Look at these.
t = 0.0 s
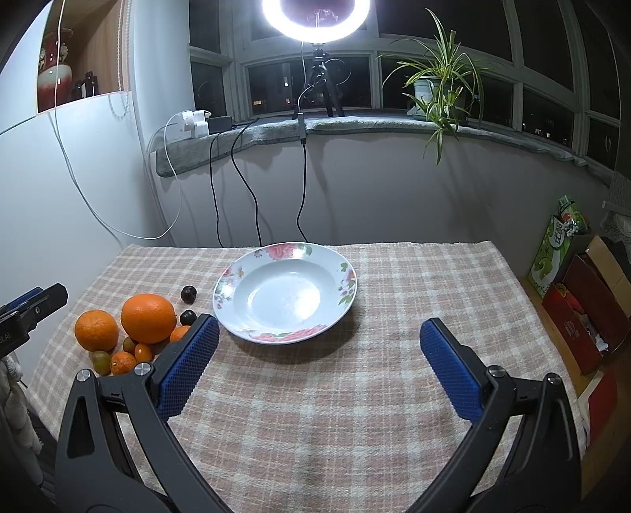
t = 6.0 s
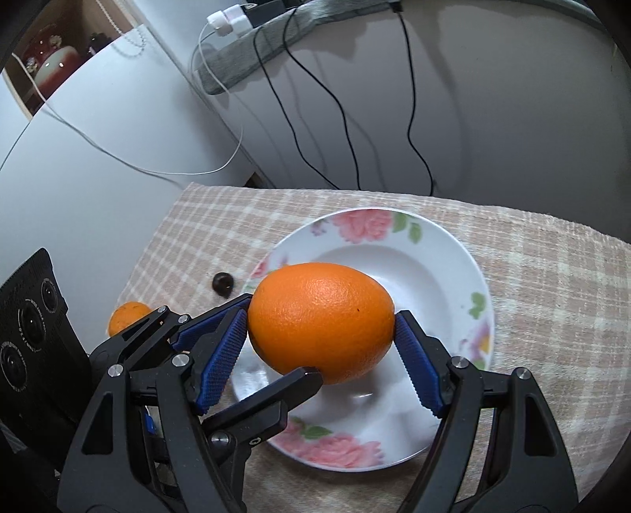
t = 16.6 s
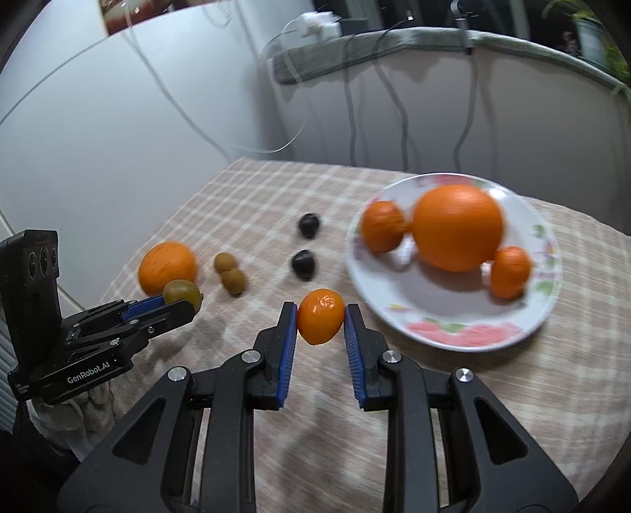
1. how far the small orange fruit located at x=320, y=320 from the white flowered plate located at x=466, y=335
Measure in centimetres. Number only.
8.8
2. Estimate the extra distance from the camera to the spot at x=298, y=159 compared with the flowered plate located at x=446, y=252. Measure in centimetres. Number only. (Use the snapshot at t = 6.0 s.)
37.6
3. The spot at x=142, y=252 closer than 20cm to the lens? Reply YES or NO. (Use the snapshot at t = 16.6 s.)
NO
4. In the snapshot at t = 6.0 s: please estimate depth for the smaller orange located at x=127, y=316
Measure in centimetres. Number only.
22.5
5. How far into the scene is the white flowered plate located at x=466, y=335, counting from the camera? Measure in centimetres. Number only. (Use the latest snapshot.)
11.8
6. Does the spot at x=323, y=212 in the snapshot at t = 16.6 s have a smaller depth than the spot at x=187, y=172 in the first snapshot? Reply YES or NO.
YES
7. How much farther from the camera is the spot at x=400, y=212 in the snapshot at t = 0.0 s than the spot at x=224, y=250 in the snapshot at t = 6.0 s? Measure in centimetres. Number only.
27.1
